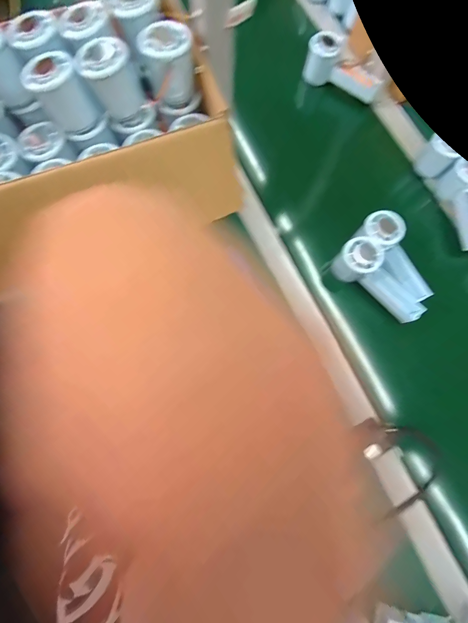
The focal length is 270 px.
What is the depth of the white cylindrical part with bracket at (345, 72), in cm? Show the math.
Edges: (305, 57), (383, 83)
Actual span ≈ 15.7 cm
Span in the image = √((383 - 305)² + (83 - 57)²) = 82 px
Distance = focal length × actual span / span in the image = 270 × 15.7 / 82 = 51.7 cm
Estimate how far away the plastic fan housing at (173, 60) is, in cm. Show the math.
Edges: (165, 19), (169, 107)
Actual span ≈ 10.9 cm
Span in the image = √((169 - 165)² + (107 - 19)²) = 88 px
Distance = focal length × actual span / span in the image = 270 × 10.9 / 88 = 33.4 cm
